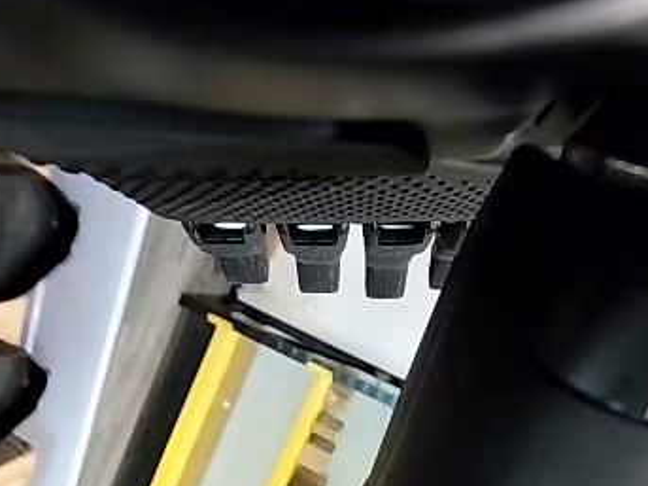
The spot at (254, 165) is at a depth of 7 cm.
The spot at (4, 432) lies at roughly 59 cm from the camera.
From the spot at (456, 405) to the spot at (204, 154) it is 4 cm.
